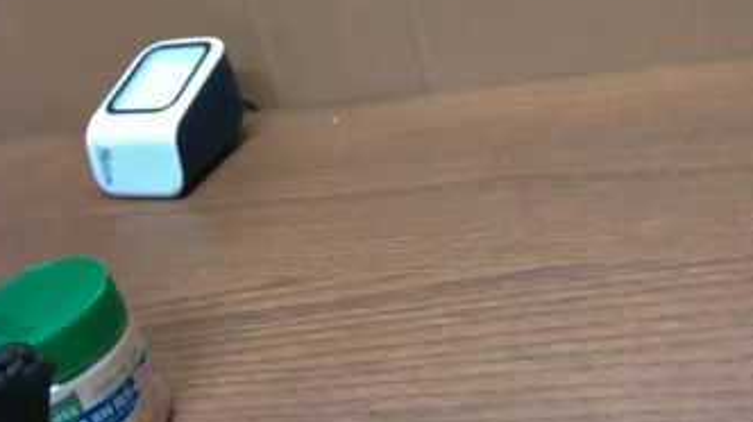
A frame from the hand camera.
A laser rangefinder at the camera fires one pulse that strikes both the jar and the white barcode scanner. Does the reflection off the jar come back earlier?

Yes.

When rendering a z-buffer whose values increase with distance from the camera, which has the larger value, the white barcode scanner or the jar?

The white barcode scanner.

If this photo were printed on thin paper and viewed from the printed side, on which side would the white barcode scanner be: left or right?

Left.

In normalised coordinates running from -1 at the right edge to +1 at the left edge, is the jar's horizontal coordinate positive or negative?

Positive.

